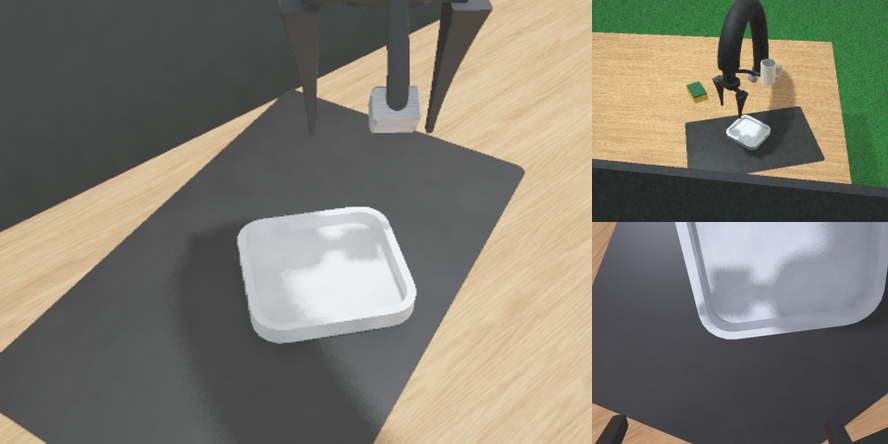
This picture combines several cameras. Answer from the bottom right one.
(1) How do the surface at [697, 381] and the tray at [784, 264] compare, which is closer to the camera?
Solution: The tray at [784, 264].
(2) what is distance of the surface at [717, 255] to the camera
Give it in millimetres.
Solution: 212 millimetres.
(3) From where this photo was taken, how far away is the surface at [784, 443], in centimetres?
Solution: 33.8 centimetres.
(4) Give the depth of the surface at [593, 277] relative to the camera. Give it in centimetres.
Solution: 22.5 centimetres.
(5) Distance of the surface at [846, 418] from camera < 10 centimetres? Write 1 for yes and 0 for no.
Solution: 0
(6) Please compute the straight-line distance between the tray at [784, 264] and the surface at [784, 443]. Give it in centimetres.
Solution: 22.8 centimetres.
